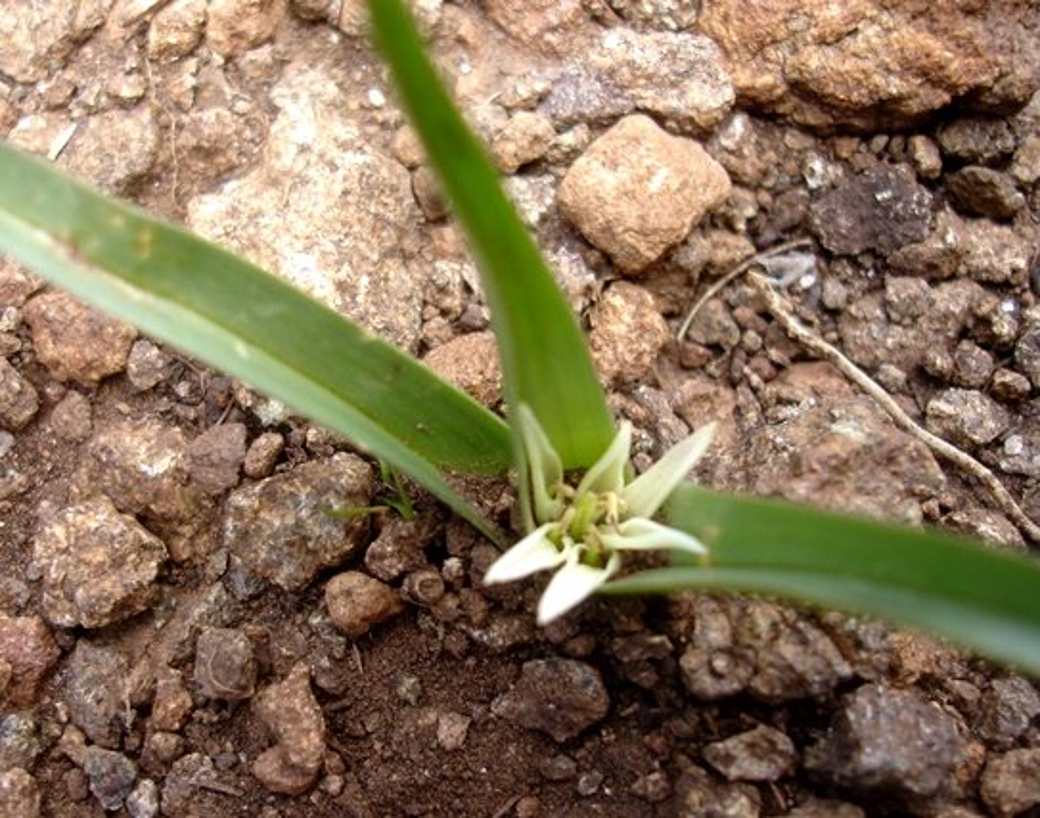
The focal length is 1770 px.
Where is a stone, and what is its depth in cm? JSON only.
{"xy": [324, 211], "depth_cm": 21.9}
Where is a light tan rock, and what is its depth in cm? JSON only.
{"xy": [640, 192], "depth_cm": 21.7}
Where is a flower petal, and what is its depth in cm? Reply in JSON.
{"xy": [539, 464], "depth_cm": 18.7}
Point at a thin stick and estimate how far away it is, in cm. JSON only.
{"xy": [734, 274], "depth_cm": 22.5}
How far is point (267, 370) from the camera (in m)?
0.182
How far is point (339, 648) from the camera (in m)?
0.202
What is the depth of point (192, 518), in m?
0.209
